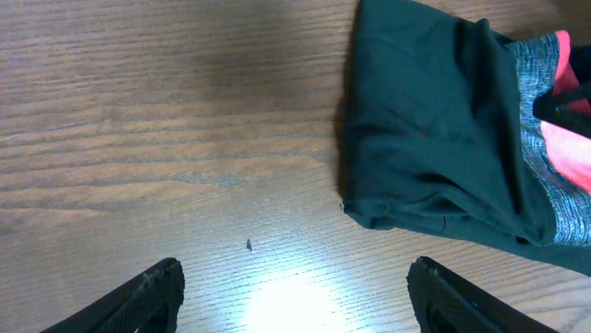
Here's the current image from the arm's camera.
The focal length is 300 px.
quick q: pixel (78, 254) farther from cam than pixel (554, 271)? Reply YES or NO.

NO

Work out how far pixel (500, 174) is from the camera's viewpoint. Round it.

That's 24 cm.

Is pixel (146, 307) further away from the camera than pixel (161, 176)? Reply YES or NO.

NO

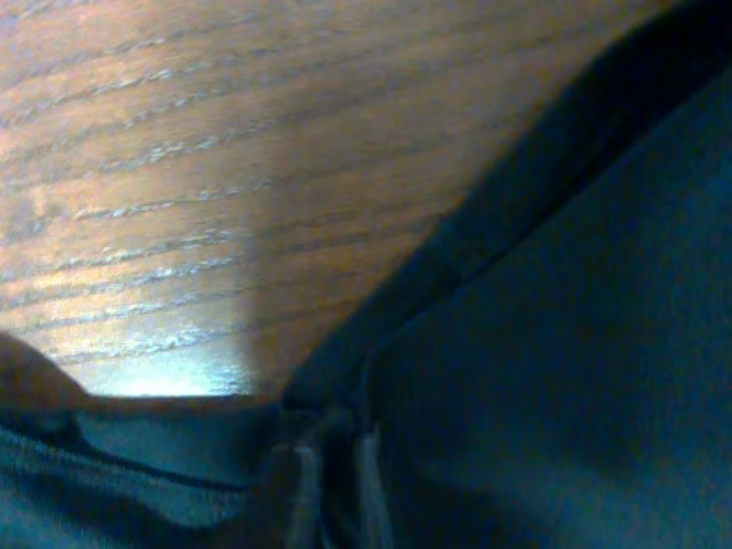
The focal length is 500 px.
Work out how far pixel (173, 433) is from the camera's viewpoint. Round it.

That's 10 cm.

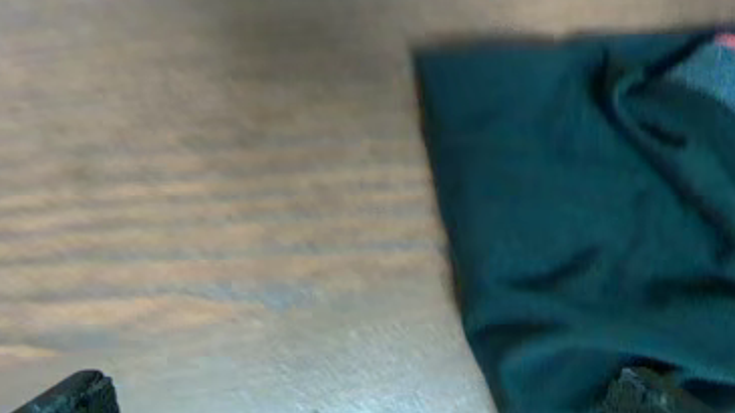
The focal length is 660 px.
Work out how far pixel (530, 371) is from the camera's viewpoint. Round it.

That's 27 cm.

